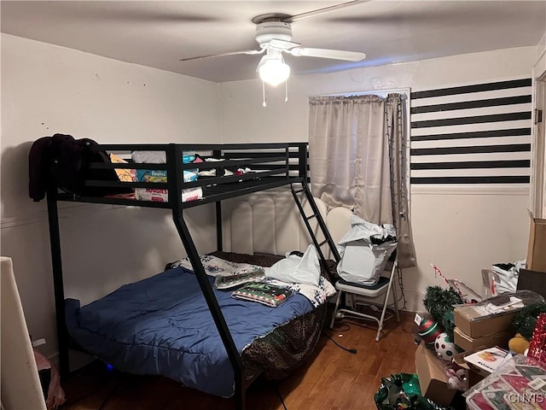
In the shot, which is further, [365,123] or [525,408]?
[365,123]

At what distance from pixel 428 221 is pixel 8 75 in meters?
3.30

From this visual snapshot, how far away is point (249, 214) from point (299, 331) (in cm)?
174

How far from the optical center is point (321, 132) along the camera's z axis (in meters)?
3.72

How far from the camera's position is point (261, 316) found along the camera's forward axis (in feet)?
8.47

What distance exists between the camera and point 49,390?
240cm

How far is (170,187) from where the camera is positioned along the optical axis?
7.00 ft

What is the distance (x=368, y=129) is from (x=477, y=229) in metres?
1.23

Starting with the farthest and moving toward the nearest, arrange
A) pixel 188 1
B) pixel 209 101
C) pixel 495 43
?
pixel 209 101 > pixel 495 43 > pixel 188 1

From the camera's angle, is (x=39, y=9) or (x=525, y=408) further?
(x=39, y=9)

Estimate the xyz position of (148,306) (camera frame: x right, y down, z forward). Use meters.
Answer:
(-0.87, 0.71, 2.82)

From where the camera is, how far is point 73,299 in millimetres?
2805

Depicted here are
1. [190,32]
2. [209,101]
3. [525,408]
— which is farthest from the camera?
[209,101]

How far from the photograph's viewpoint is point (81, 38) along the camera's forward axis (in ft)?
8.33

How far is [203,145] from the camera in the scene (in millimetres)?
2322

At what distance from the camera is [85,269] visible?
9.83ft

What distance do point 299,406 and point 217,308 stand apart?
84 centimetres

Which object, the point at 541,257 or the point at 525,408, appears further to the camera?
the point at 541,257

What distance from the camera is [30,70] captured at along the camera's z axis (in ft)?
8.47

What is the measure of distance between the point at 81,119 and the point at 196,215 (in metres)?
1.50

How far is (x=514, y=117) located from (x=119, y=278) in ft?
11.1

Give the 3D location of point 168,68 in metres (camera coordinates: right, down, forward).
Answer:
(-0.92, -1.20, 3.54)

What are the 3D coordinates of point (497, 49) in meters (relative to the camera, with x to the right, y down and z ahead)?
(1.73, -1.20, 3.10)
